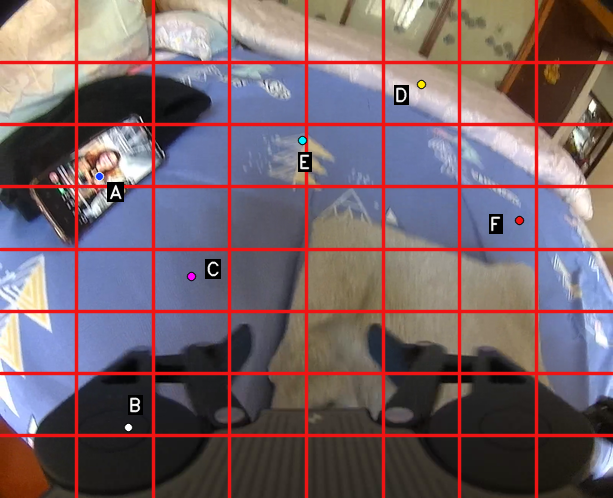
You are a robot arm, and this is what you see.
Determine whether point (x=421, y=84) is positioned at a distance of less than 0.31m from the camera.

nope

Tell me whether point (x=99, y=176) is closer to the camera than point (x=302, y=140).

yep

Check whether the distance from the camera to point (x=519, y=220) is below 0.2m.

nope

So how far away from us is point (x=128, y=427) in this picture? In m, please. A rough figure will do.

0.05m

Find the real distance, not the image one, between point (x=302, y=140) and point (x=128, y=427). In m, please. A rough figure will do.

0.41m

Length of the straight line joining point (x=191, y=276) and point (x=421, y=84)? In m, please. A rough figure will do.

0.85m

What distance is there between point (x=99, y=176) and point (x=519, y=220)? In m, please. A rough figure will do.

0.70m

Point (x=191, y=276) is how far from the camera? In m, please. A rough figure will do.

0.21m

